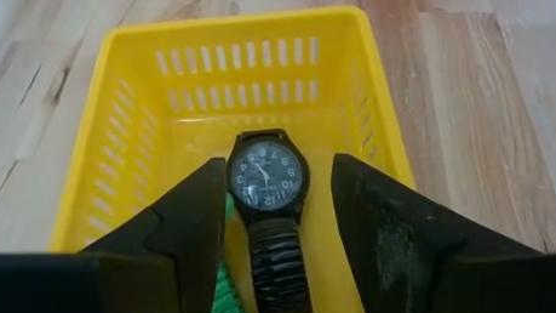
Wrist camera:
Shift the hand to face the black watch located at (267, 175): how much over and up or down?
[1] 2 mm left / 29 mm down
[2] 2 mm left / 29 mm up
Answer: 1
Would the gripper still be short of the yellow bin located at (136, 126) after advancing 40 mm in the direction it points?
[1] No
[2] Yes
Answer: 2
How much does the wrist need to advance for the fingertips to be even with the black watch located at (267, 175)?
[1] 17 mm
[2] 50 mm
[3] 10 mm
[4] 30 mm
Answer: 2
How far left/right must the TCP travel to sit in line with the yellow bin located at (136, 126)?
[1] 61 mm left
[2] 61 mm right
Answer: 1
